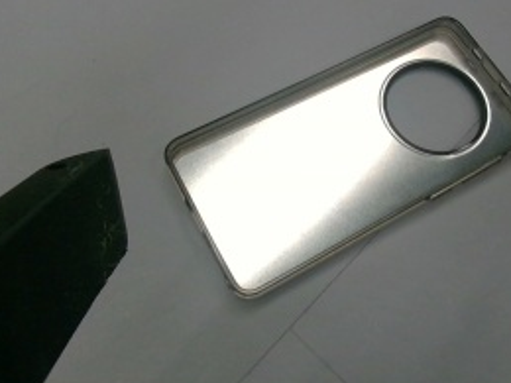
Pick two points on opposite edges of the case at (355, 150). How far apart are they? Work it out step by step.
Physical size: about 8.3 cm
Opposite edges: (316, 75), (392, 220)
Size in pixels = sqrt((392 - 316)^2 + (220 - 75)^2) = 164 px
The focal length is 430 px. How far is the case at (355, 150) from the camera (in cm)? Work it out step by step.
Depth = focal length * physical size / size in pixels = 430 * 8.3 / 164 = 21.8 cm
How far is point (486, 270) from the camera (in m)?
0.192
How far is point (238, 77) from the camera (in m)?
0.213
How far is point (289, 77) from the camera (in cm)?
21.6
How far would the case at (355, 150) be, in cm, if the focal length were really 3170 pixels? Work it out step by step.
Depth = focal length * physical size / size in pixels = 3170 * 8.3 / 164 = 160.4 cm
